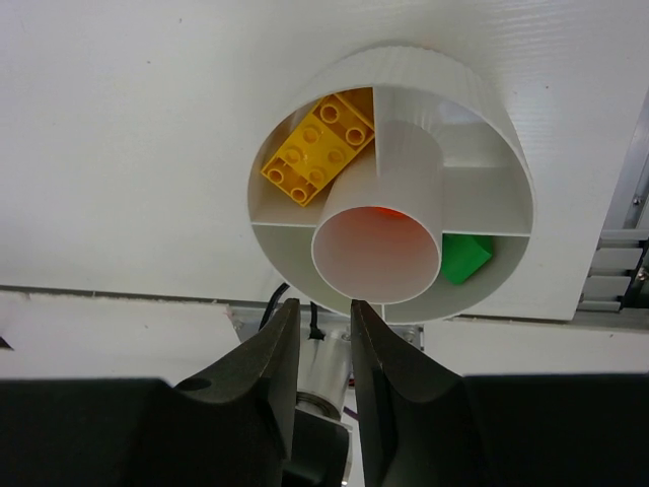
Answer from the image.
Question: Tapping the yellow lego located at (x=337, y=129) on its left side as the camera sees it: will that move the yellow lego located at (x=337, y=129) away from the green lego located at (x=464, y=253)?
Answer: No

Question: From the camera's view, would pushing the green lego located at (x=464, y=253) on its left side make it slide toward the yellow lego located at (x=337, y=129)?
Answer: No

